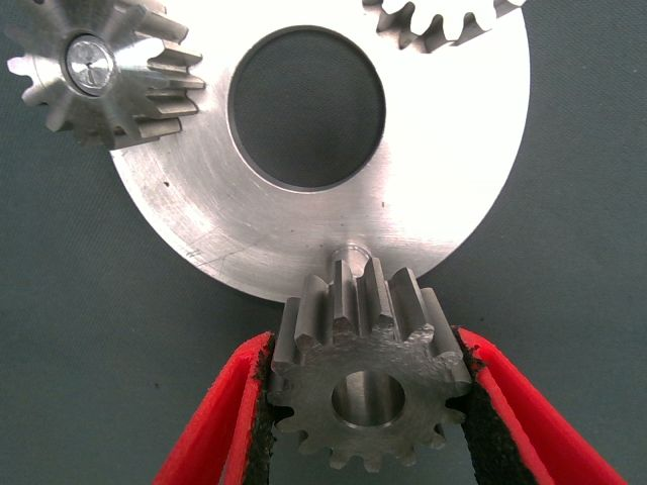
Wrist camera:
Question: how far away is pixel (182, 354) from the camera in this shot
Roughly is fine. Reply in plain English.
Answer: Relative to the camera, pixel (182, 354) sits at a depth of 6 in.

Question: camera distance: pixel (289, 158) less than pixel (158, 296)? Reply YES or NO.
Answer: YES

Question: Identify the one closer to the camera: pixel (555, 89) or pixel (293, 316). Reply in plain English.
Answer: From the camera's viewpoint, the closer of pixel (555, 89) and pixel (293, 316) is pixel (293, 316).

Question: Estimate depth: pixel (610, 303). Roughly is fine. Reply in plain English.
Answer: By my estimate, pixel (610, 303) is 6 in from the camera.

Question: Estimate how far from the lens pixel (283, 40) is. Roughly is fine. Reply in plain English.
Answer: From where the picture was taken, pixel (283, 40) is about 5 in away.

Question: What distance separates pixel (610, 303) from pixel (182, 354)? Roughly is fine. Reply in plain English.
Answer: Taking depth into account, pixel (610, 303) and pixel (182, 354) are 7 in apart.

